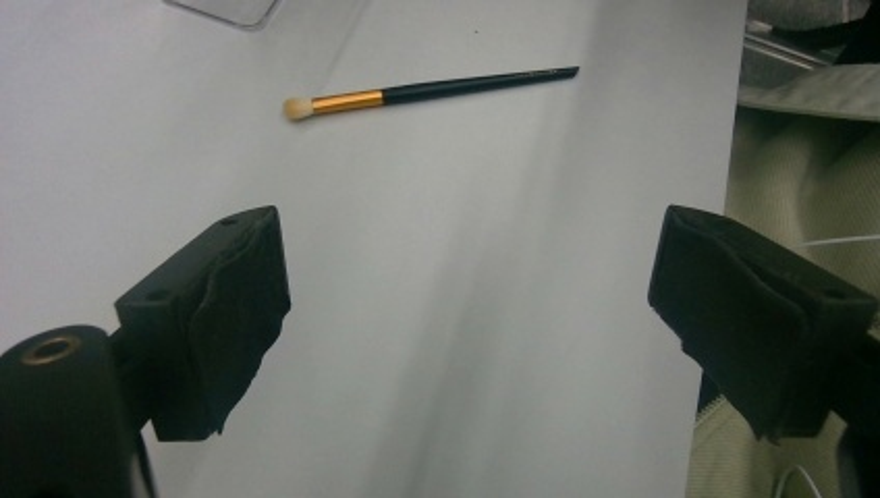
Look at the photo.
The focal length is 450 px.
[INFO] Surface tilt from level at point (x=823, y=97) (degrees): 48
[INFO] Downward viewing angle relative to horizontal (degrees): 70
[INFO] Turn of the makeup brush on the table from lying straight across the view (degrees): 14
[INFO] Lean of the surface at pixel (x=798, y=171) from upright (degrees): 77
